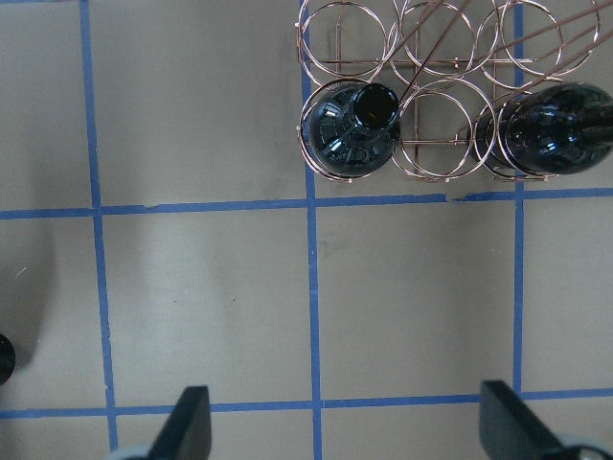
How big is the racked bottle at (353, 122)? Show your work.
Physical size ~ 6.9 cm
Opposite edges: (353, 83), (353, 176)
Size in pixels = 176 - 83 = 93 px
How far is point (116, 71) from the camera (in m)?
0.489
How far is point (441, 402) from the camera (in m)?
0.526
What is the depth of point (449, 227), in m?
0.507
